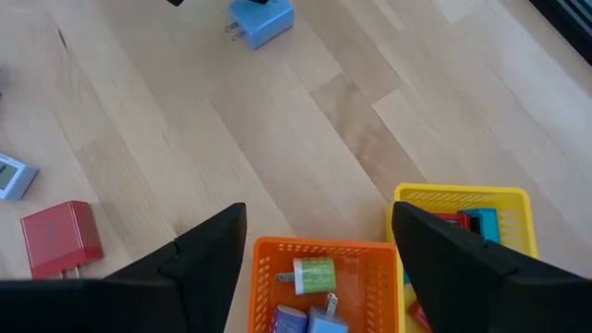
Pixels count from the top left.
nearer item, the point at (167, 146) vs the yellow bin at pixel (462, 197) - The yellow bin at pixel (462, 197).
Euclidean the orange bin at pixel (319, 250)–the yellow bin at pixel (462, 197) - 130 mm.
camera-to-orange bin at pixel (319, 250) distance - 250 mm.
